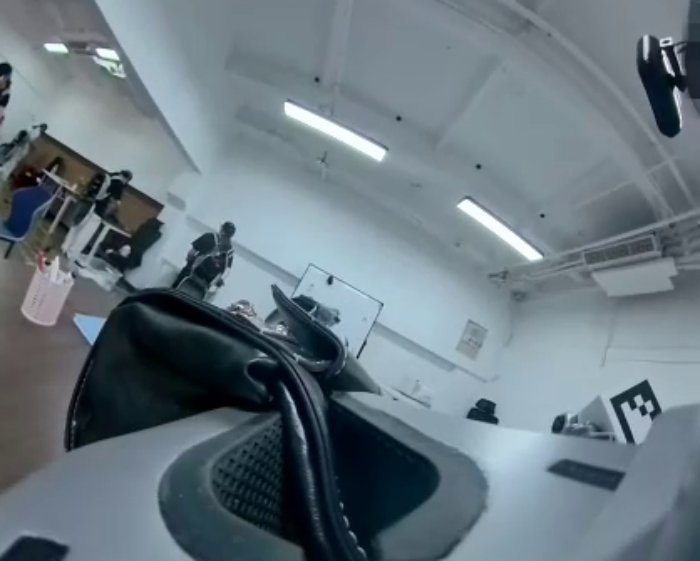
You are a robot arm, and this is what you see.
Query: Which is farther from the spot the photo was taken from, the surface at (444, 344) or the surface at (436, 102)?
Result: My answer is the surface at (444, 344).
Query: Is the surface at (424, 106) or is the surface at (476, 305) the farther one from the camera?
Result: The surface at (476, 305) is further.
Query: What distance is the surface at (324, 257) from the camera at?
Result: Approximately 3.70 metres.
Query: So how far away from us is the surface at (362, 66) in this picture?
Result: Roughly 2.13 metres.
